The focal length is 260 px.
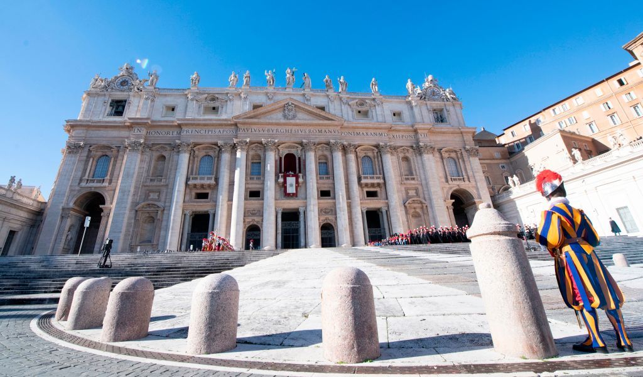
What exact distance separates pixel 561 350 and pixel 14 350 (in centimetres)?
718

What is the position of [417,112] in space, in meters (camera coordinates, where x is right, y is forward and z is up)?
(11.39, 31.25, 9.08)

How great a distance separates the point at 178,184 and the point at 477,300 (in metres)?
25.0

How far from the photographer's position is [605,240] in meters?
15.3

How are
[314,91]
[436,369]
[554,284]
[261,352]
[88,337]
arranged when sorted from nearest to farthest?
[436,369] < [261,352] < [88,337] < [554,284] < [314,91]

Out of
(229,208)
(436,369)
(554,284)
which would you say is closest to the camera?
(436,369)

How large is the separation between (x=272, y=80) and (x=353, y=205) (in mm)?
17592

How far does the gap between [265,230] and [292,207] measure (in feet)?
11.3

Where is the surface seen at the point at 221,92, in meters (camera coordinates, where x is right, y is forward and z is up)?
(-11.22, 29.42, 10.80)

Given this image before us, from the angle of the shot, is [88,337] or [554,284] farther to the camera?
[554,284]

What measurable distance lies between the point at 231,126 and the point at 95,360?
25.9 meters

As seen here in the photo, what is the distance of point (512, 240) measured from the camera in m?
2.86

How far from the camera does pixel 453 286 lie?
6.12 metres

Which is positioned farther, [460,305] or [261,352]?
[460,305]

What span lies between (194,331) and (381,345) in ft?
7.78

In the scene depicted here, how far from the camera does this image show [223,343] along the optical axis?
3350 millimetres

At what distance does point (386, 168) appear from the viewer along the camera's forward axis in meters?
27.0

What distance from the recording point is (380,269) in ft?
29.1

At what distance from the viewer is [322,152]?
2727 cm

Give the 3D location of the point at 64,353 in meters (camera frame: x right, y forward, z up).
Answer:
(-3.61, 3.69, -2.31)

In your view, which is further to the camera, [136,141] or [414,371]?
[136,141]

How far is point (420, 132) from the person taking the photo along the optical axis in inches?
1158

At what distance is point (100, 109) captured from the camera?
2745cm
